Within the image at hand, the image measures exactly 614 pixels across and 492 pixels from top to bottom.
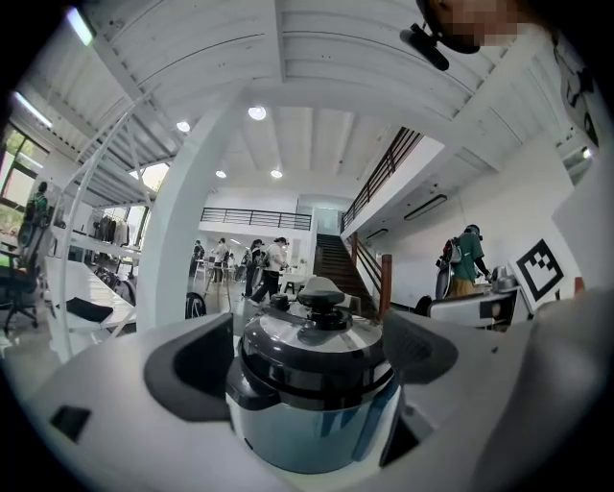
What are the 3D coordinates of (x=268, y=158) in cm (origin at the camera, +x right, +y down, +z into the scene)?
(-185.9, -382.4, 571.3)

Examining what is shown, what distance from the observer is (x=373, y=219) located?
11.717ft

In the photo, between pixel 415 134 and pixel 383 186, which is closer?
pixel 415 134

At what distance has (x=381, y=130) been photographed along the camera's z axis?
3.941 metres

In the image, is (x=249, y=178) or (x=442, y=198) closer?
(x=442, y=198)

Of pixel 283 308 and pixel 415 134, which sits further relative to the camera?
pixel 415 134

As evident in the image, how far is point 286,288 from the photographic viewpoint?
7.470 ft

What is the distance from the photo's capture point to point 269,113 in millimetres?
3629

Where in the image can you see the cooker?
(316, 414)

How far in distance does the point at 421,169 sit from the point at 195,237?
2.703m

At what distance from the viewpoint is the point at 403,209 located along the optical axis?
3.223 meters

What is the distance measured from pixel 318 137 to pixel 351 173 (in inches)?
97.16

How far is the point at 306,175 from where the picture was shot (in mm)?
6842

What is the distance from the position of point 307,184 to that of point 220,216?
177.90 inches

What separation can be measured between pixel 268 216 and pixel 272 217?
22.8 centimetres

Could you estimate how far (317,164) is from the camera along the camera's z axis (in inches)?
247.48

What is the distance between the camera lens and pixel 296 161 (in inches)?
239.37

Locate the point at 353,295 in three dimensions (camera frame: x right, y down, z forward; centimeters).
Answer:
(95.5, 112.3, 304.9)
